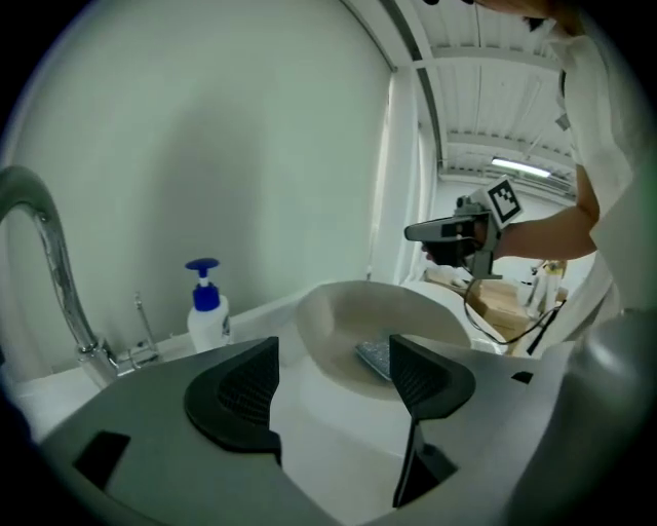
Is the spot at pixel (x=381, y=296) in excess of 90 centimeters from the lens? No
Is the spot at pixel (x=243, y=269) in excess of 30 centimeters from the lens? Yes
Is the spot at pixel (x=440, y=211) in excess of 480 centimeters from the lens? No
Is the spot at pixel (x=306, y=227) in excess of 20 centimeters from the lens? Yes
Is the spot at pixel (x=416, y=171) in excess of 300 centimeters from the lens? No
